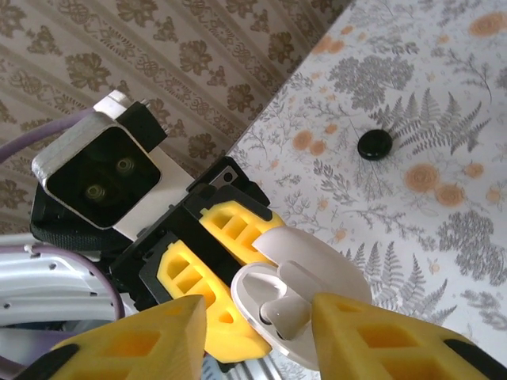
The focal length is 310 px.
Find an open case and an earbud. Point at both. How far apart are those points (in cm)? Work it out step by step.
Open case: at (317, 253), depth ≈ 10.1 cm
Earbud: at (285, 313), depth ≈ 9.8 cm
Offset in the image plane ≈ 2.1 cm
Depth offset = 10.1 − 9.8 = 0.3 cm
Straight-line distance = √(offset in the image plane² + depth offset²) = √(2.1² + 0.3²) = 2.1 cm
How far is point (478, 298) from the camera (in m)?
0.32
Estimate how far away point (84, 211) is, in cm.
14.1
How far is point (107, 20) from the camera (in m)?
0.51
